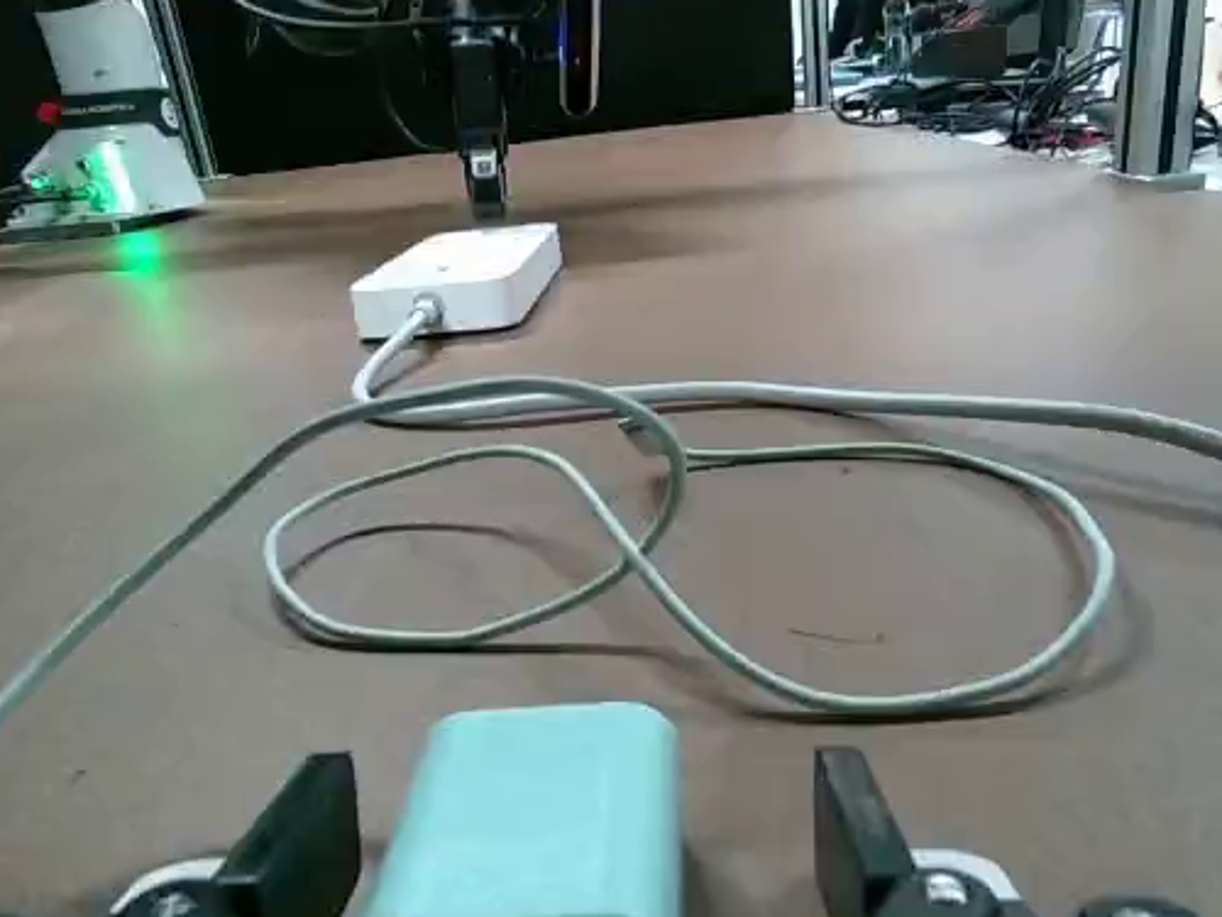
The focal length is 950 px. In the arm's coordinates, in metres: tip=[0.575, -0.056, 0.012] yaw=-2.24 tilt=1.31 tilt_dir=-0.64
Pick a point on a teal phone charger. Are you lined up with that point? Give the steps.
Teal phone charger: pixel (524, 854)
Going straight down, the gripper lands at: (589, 773)
Offset right in the image: about -0.006 m
Offset up in the image: about -0.029 m
Image right, in the arm's axes = (cos(yaw), sin(yaw)) = (cos(-2.24), sin(-2.24)) = (-0.620, -0.784)
Image up, in the arm's axes = (-sin(yaw), cos(yaw)) = (0.784, -0.620)
Move = offset right * image right + offset up * image up = -0.006 * (-0.620, -0.784) + (-0.029) * (0.784, -0.620) = (-0.019, 0.023) m
New position = tip + move = (0.575, -0.056) + (-0.019, 0.023) = (0.556, -0.033) m
Distance to move = sqrt((-0.019)^2 + 0.023^2) = 0.030 m
Lined up (within 0.02 m)? 0.030 >= 0.02, so no
